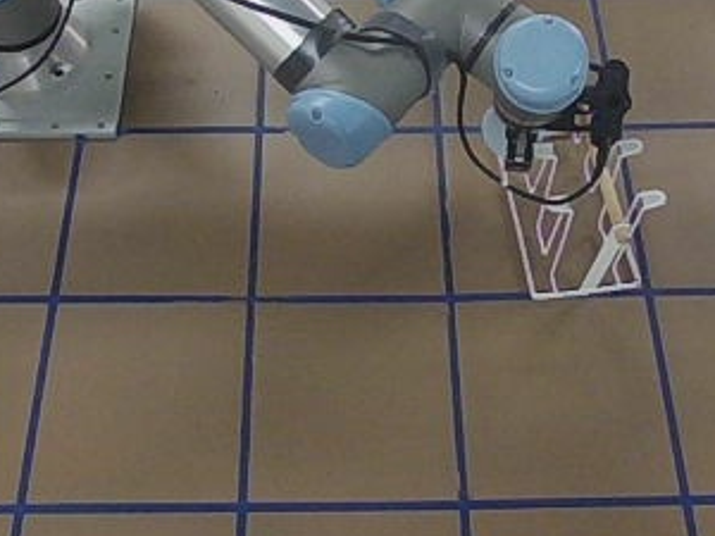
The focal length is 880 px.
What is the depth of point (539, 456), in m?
0.968
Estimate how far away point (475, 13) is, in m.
0.733
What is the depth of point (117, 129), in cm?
118.1
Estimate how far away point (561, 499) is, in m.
0.947
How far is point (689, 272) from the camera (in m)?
1.072
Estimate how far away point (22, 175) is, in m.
1.150
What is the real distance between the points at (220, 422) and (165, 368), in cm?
9.4
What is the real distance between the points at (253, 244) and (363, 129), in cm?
45.1
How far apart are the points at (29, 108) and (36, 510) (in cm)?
51.8
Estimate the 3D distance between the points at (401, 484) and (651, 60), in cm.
67.6
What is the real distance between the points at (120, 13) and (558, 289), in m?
0.719
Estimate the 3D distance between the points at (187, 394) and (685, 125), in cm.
73.3
